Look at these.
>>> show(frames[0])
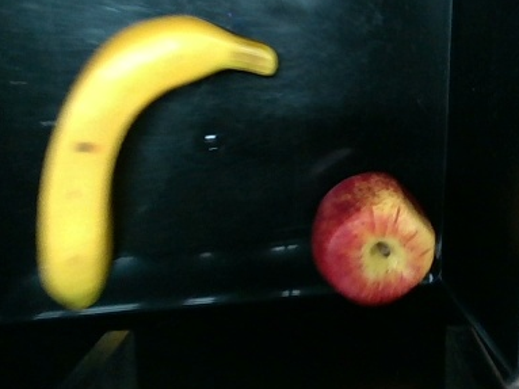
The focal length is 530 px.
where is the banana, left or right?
left
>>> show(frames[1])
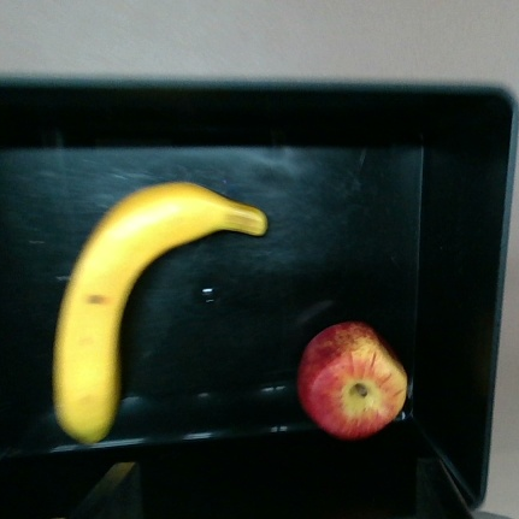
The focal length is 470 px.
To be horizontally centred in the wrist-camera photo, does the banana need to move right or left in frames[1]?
right
